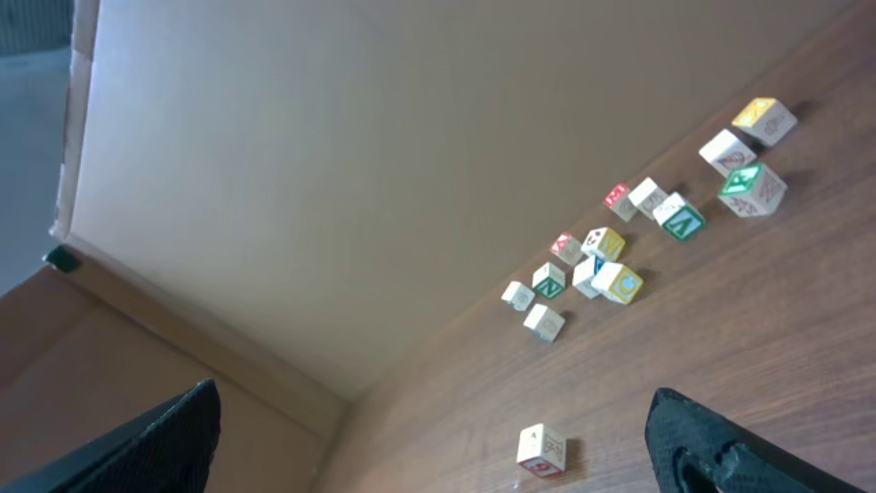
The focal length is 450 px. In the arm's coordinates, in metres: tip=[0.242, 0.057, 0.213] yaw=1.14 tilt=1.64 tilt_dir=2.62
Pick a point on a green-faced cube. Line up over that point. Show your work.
Green-faced cube: pixel (679, 218)
Where the gripper would land: below the image
Gap right in the image: about 0.110 m
Gap up in the image: about 0.326 m
Image right, in the arm's axes = (cos(yaw), sin(yaw)) = (cos(1.14), sin(1.14)) = (0.418, 0.909)
Image up, in the arm's axes = (-sin(yaw), cos(yaw)) = (-0.909, 0.418)
Move = gap right * image right + gap up * image up = 0.110 * (0.418, 0.909) + 0.326 * (-0.909, 0.418) = (-0.250, 0.236) m
Target = tip + move = (0.242, 0.057) + (-0.250, 0.236) = (-0.008, 0.293) m
Length of the move = sqrt((-0.250)^2 + 0.236^2) = 0.344 m
Lined up to begin with (within 0.02 m)? 0.344 >= 0.02, so no
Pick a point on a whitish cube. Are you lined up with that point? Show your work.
Whitish cube: pixel (726, 152)
Where the gripper would land: below the image
Gap right in the image: about 0.181 m
Gap up in the image: about 0.336 m
Image right, in the arm's axes = (cos(yaw), sin(yaw)) = (cos(1.14), sin(1.14)) = (0.418, 0.909)
Image up, in the arm's axes = (-sin(yaw), cos(yaw)) = (-0.909, 0.418)
Move = gap right * image right + gap up * image up = 0.181 * (0.418, 0.909) + 0.336 * (-0.909, 0.418) = (-0.230, 0.305) m
Target = tip + move = (0.242, 0.057) + (-0.230, 0.305) = (0.012, 0.362) m
Length of the move = sqrt((-0.230)^2 + 0.305^2) = 0.382 m
Lined up (within 0.02 m)? 0.382 >= 0.02, so no
